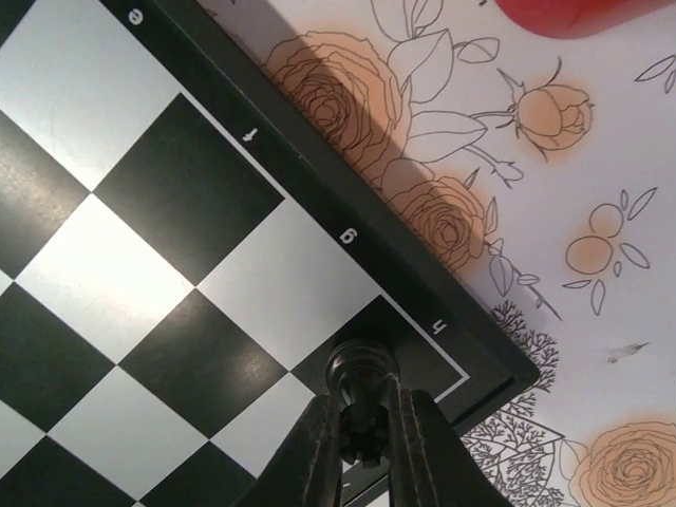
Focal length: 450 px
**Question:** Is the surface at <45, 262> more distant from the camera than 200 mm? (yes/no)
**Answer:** No

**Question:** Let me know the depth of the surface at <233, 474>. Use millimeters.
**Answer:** The z-distance from the camera to the surface at <233, 474> is 128 mm.

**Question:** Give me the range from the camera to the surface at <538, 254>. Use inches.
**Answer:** Relative to the camera, the surface at <538, 254> sits at a depth of 5 in.

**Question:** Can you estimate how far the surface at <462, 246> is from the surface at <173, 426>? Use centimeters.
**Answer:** The vector from the surface at <173, 426> to the surface at <462, 246> has a length of 9 cm.

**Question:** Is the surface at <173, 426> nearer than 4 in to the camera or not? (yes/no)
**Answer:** No

